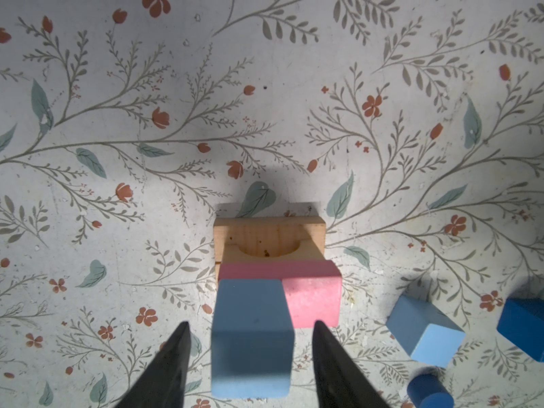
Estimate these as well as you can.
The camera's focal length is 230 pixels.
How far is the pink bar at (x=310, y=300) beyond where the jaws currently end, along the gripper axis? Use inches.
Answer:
0.8 in
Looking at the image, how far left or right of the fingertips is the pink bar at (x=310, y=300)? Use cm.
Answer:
3.1 cm right
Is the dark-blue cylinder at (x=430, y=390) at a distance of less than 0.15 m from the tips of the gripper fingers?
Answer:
no
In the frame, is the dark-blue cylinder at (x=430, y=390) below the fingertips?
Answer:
yes
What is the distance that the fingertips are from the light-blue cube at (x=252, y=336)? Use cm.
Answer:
1.6 cm
